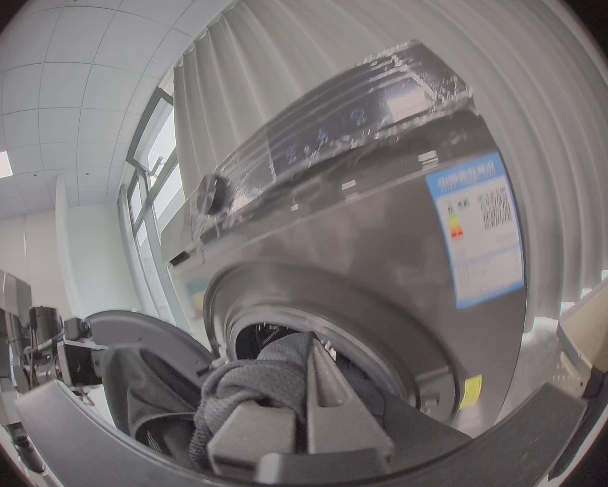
What distance separates the spot at (143, 239) from the camera? I need it in inches.
About 95.8 in from the camera.
what depth is the spot at (447, 140) at
I need it in inches.
I'd estimate 3.9 in.
I want to know how far the spot at (242, 298) is from the camera. I need it in inches.
I'd estimate 10.1 in.
